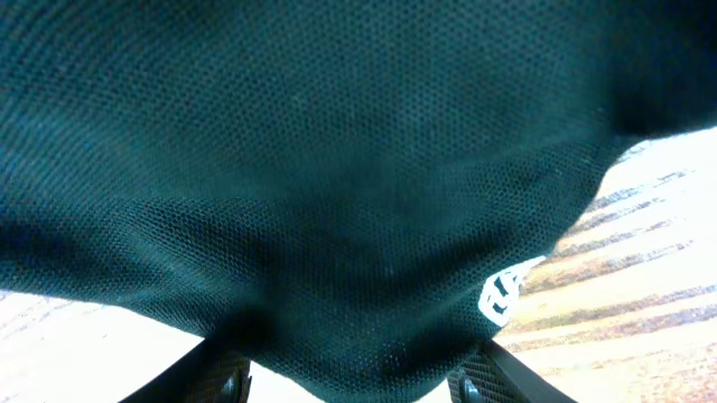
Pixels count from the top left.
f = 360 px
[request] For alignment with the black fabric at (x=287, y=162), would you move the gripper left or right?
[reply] left
